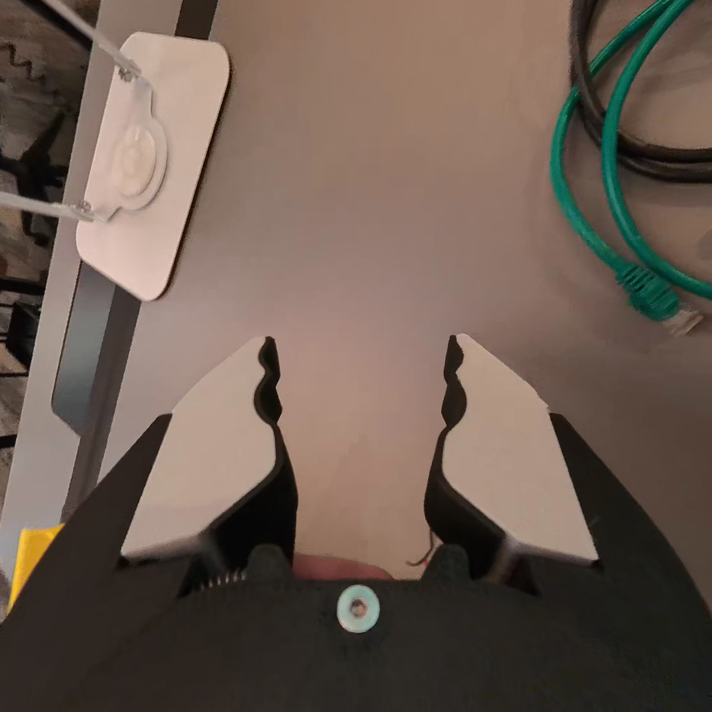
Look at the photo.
> So how far away from us is the white plate at (188, 175) in this picture?
0.315 m
> What's the camera's distance to the bare grey table at (373, 152)?
0.239 m
> Between pixel (425, 34) and pixel (106, 402), which is nearer the lens?
pixel (425, 34)
> Is pixel (70, 58) more in the foreground than pixel (435, 487)? True or false?
false
> Depth to pixel (701, 221), please.
0.163 m
